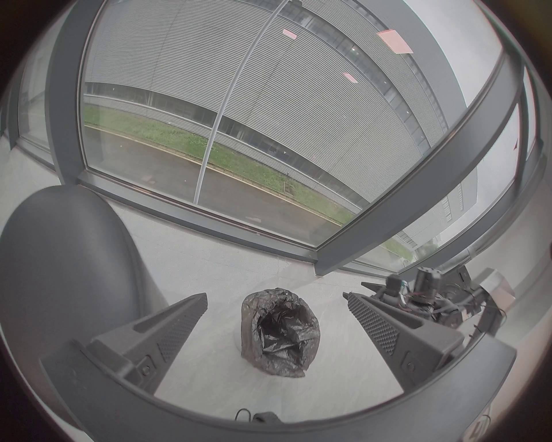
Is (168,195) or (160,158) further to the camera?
(168,195)

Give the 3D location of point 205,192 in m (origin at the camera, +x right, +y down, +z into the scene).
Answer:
(-0.302, -0.125, 0.597)

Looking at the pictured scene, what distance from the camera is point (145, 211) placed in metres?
0.536

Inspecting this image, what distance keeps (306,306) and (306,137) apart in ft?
1.786

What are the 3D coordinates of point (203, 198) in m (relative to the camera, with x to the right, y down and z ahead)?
(-0.326, -0.102, 0.621)

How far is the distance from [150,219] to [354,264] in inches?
53.38

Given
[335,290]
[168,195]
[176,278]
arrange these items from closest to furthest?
[176,278] < [168,195] < [335,290]

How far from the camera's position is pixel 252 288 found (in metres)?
0.625

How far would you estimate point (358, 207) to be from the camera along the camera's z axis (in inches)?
26.85

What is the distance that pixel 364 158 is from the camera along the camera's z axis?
49.4 centimetres

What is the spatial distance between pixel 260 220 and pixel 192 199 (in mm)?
336

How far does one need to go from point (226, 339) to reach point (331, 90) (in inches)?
35.11

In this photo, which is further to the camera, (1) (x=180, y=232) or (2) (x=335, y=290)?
(2) (x=335, y=290)

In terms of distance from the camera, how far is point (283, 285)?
726 mm

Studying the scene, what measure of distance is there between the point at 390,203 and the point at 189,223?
911mm

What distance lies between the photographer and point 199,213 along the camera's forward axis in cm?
64.9

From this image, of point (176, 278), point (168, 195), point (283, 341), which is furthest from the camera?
point (168, 195)

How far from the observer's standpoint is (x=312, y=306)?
72.5 centimetres

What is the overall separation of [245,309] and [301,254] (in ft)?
1.732

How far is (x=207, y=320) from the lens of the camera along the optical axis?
1.492ft

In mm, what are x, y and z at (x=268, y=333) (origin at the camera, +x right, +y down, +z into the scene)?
(-25, 372, 428)

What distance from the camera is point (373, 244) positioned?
620 mm

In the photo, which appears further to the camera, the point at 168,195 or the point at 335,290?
the point at 335,290
